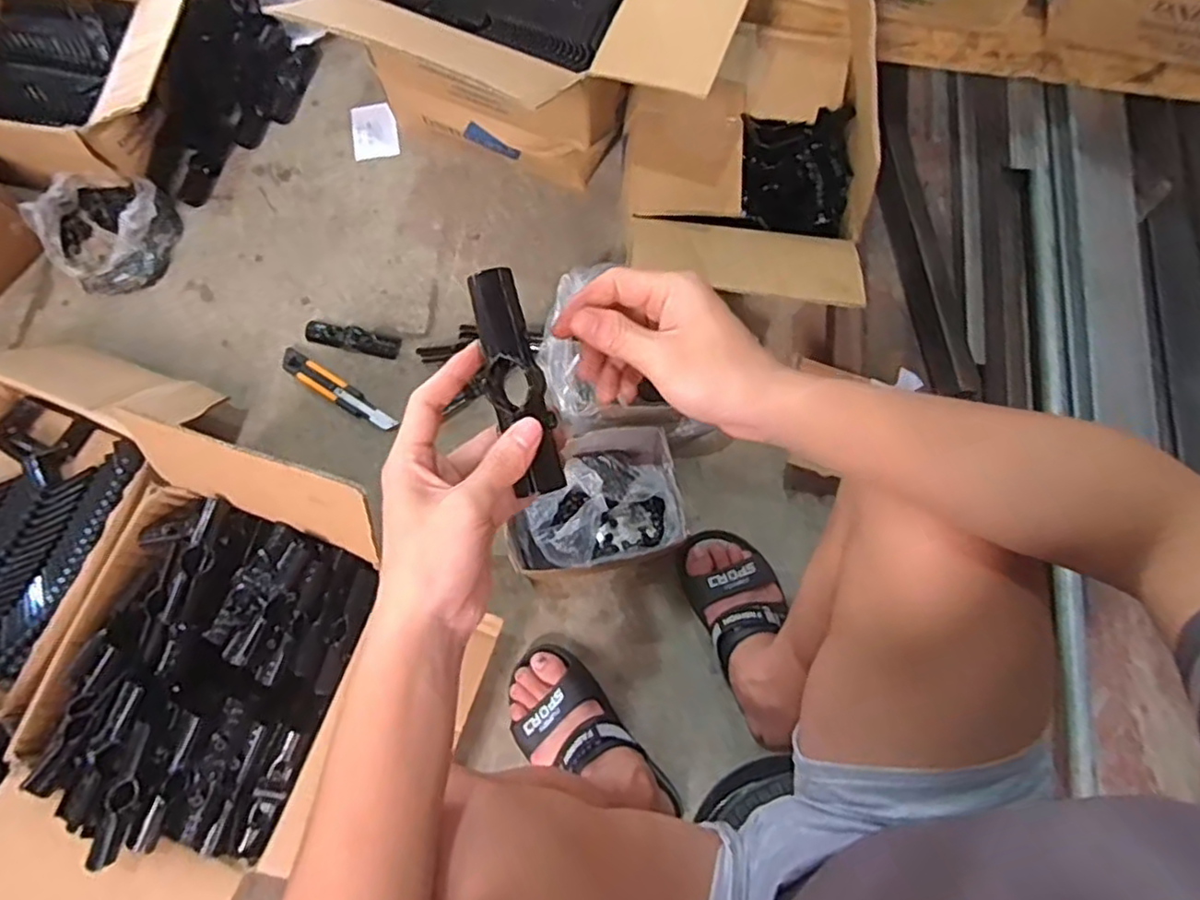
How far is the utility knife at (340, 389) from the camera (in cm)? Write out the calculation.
Opposite edges: (283, 357), (396, 429)
Actual size parallel to the image plane: about 17.9 cm
Apparent size = sqrt((396 - 283)^2 + (429 - 357)^2) = 134 px
Focal length: about 680 px
Distance = focal length * actual size / apparent size = 680 * 17.9 / 134 = 90.8 cm
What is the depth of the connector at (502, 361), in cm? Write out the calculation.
Opposite edges: (479, 271), (548, 493)
Actual size parallel to the image plane: about 13.6 cm
Apparent size = sqrt((548 - 479)^2 + (493 - 271)^2) = 232 px
Distance = focal length * actual size / apparent size = 680 * 13.6 / 232 = 39.9 cm
